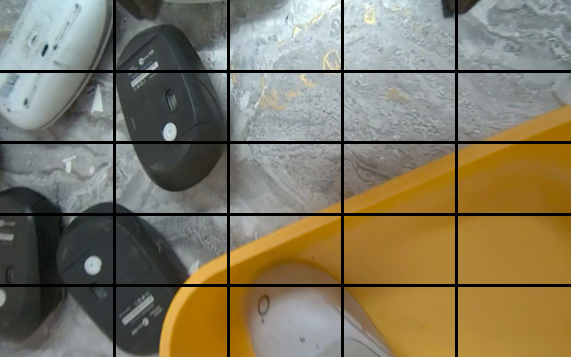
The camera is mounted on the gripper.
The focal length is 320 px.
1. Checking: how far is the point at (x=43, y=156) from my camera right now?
~24.8cm.
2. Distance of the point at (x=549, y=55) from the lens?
~17.2cm.
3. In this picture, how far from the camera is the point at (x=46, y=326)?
~24.7cm.
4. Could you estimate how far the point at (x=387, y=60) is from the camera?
~19.2cm.
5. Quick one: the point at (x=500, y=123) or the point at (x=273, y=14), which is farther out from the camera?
The point at (x=273, y=14).
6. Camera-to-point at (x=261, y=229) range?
~20.8cm.
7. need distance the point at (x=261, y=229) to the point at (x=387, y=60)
~12.3cm.
